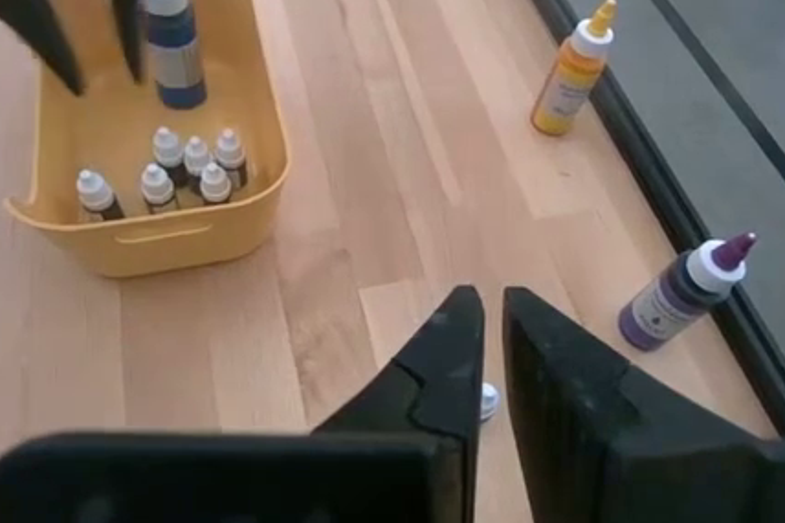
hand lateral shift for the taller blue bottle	6.8 inches to the left
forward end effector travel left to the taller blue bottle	12.1 inches
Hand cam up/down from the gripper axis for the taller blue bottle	up
